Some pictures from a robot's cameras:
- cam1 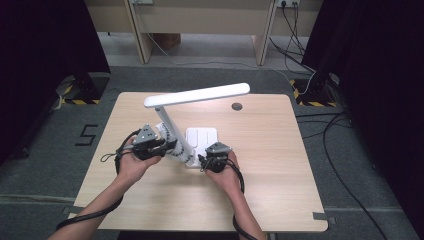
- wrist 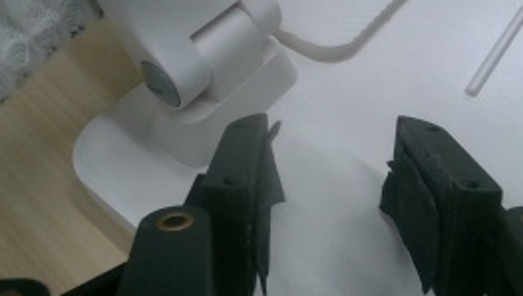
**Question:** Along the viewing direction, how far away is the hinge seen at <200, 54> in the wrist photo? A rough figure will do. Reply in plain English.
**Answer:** It's 10 centimeters away.

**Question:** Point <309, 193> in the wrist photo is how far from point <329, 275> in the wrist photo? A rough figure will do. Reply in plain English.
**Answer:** I get 2 centimeters.

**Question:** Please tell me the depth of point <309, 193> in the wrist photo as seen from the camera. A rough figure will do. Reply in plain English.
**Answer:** The camera is 11 centimeters from point <309, 193> in the wrist photo.

